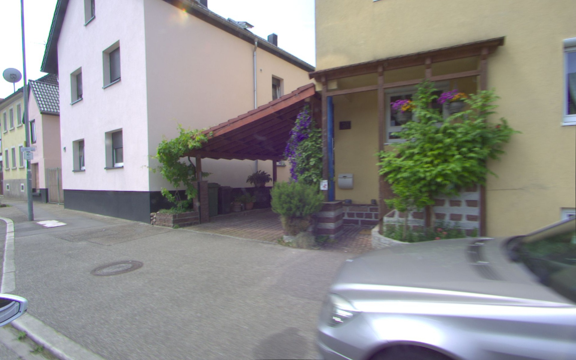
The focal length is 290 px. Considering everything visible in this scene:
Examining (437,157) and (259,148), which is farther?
(259,148)

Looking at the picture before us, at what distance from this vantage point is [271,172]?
43.4 feet

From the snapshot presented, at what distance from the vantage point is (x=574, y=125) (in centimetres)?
480

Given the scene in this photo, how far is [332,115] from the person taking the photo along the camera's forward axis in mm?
6691

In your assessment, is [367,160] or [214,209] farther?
[214,209]

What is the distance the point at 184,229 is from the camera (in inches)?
316

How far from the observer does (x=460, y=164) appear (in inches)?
189

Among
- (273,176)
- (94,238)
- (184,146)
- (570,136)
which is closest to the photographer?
(570,136)

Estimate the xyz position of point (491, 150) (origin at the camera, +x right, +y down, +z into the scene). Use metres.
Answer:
(3.50, -0.58, 5.08)

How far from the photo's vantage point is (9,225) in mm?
9472

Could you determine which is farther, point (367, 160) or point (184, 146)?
point (184, 146)

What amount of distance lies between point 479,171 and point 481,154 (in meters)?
0.26

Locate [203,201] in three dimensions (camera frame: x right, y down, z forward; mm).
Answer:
(-2595, 464, 9048)

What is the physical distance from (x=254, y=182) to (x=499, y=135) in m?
7.85

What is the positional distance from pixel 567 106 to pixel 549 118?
355 mm

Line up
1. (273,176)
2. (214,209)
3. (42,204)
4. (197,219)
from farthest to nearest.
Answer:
(42,204) → (273,176) → (214,209) → (197,219)

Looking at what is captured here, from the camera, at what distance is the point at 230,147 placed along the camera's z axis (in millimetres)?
9494

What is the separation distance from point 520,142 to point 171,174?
8196 mm

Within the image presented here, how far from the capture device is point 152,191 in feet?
29.4

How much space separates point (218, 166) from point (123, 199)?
3369mm

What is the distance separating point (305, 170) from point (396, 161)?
2.24 metres

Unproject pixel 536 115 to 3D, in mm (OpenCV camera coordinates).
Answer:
(4210, -1149, 4999)

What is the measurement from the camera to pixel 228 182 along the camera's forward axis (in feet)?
37.0
